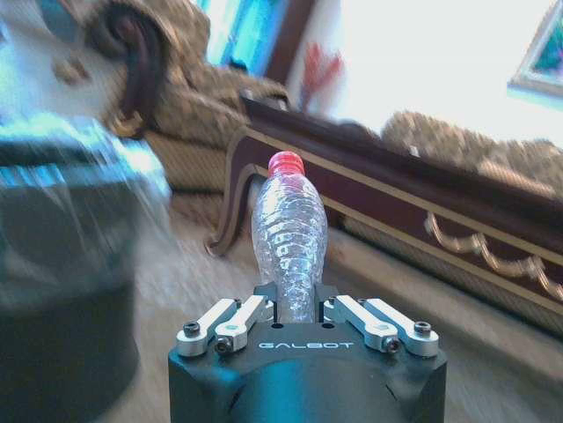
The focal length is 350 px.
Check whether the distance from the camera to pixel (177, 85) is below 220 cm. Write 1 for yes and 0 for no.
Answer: 1
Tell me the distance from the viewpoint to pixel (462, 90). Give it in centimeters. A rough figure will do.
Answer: 264 cm
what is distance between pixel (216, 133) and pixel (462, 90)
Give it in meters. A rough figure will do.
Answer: 2.12 m
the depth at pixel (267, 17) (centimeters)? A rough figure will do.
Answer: 310 cm
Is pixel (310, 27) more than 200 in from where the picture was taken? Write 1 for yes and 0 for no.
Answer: 0
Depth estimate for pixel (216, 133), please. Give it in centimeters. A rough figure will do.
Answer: 152 cm
